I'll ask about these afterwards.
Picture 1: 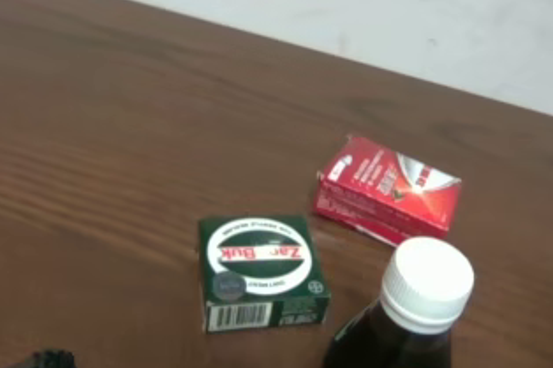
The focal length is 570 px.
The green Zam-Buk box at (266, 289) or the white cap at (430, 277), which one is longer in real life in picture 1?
The green Zam-Buk box.
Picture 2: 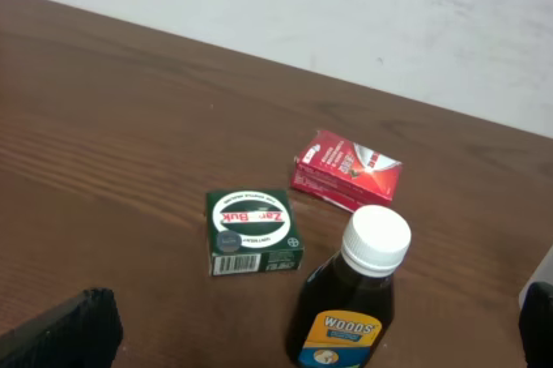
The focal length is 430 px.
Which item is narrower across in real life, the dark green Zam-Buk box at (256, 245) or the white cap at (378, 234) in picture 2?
The white cap.
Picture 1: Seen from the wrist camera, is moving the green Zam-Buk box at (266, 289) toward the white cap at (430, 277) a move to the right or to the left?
Right.
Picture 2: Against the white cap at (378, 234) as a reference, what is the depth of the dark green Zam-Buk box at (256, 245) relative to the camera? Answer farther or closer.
Farther.
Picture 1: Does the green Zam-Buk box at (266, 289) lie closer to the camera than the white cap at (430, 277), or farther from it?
Farther.
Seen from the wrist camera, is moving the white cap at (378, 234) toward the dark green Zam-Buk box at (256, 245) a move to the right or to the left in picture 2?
Left.
